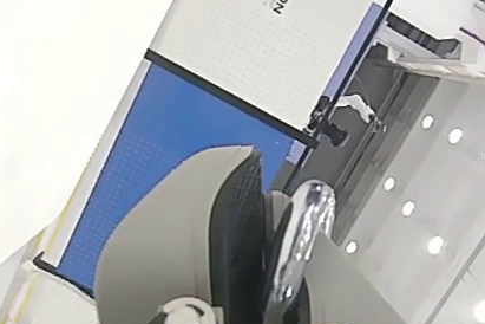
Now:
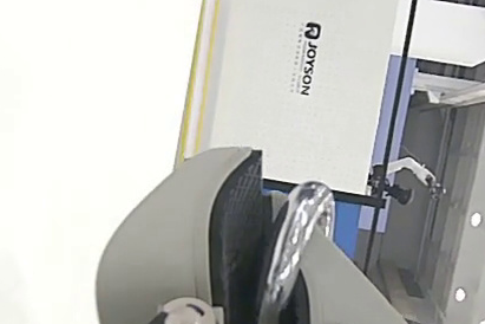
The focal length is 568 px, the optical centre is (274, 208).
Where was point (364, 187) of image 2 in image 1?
[304, 122]
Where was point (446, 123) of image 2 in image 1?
[395, 84]
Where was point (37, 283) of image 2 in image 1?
out of view
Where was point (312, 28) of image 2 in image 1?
out of view
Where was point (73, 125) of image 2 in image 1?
out of view
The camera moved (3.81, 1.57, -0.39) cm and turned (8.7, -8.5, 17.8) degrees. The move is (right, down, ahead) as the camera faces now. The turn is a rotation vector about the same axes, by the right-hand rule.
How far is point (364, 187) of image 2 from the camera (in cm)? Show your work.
In image 1: (304, 122)
Lens distortion: small
Without the rotation = (304, 122) rotated by (-8.7, 8.5, -17.8) degrees = (373, 189)
Shift in x = 373 − 364 = 9 px, too small to triangulate
Depth ≈ 298.6 cm
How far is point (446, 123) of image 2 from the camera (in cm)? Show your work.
In image 1: (395, 84)
Lens distortion: small
Without the rotation = (395, 84) rotated by (-8.7, 8.5, -17.8) degrees = (449, 124)
Shift in x = 449 − 446 = 3 px, too small to triangulate
Depth ≈ 751.0 cm
